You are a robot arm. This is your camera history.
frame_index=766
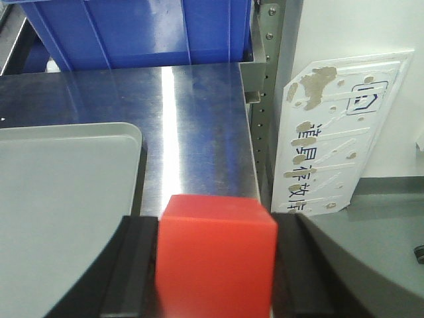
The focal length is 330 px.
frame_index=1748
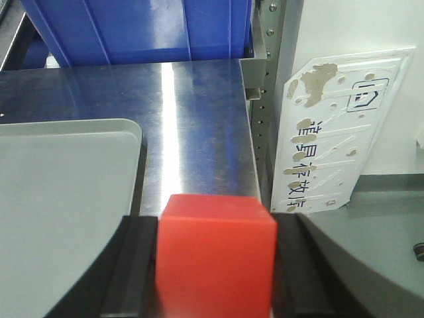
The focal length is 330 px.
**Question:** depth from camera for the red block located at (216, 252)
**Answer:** The camera is separated from the red block located at (216, 252) by 8.7cm.

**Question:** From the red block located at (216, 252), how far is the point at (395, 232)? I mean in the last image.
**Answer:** The vector from the red block located at (216, 252) to the point at (395, 232) has a length of 129.8cm.

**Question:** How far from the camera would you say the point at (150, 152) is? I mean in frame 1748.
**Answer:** By my estimate, the point at (150, 152) is 40.5cm from the camera.

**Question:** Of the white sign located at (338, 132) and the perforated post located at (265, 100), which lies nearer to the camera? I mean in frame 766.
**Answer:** Measured from the camera, the closer of the white sign located at (338, 132) and the perforated post located at (265, 100) is the perforated post.

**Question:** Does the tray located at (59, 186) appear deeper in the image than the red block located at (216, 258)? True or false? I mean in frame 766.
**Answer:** true

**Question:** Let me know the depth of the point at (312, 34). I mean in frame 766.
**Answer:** In camera coordinates, the point at (312, 34) has a depth of 74.4cm.

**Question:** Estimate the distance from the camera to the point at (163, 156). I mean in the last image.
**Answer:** The depth at the point at (163, 156) is 39.9cm.

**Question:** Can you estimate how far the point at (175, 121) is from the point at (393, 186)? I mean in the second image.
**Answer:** Taking depth into account, the point at (393, 186) and the point at (175, 121) are 110.1cm apart.

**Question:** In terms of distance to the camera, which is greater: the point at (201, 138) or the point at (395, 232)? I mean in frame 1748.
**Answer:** Comparing the point at (201, 138) with the point at (395, 232), the object at greater depth is the point at (395, 232).

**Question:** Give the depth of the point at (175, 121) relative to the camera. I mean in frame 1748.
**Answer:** The point at (175, 121) has a depth from the camera of 43.9cm.

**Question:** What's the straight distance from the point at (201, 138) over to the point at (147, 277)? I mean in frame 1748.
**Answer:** The segment joining the point at (201, 138) and the point at (147, 277) has a length of 33.5cm.

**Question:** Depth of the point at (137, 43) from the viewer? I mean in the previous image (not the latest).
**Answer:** The camera is separated from the point at (137, 43) by 51.6cm.

